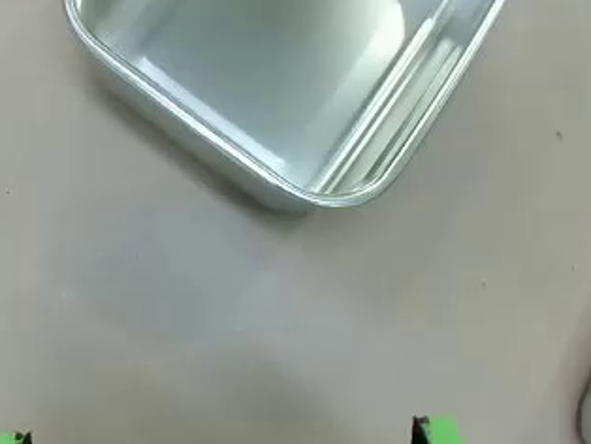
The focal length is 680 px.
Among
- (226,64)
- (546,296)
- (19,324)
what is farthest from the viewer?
(546,296)

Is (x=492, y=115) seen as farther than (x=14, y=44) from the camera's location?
Yes

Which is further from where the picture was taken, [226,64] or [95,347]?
[226,64]

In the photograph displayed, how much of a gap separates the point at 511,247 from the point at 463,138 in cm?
5.2

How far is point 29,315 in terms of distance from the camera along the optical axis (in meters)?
0.231

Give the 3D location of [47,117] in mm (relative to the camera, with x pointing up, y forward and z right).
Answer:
(41, 245, -93)

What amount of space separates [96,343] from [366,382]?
0.347 feet

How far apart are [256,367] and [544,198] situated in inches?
6.09

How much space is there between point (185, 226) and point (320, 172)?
0.190 feet

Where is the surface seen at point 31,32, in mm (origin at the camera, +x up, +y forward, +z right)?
(77, 248, -103)

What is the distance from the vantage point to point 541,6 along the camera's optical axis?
0.322 m

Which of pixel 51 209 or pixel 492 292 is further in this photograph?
pixel 492 292

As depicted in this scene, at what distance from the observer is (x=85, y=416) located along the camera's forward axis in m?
0.230

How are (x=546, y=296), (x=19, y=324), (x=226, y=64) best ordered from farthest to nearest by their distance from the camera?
1. (x=546, y=296)
2. (x=226, y=64)
3. (x=19, y=324)

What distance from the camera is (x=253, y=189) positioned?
24.4 centimetres

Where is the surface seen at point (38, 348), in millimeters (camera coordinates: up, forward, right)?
(-46, 230, -92)

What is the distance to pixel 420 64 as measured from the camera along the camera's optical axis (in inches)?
11.10

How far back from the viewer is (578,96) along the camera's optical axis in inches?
12.56

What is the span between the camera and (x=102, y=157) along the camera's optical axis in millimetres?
248

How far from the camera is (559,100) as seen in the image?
31.5 centimetres

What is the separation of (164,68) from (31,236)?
0.084 meters

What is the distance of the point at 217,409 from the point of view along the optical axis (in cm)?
24.4

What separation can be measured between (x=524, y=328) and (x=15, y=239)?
0.215 m
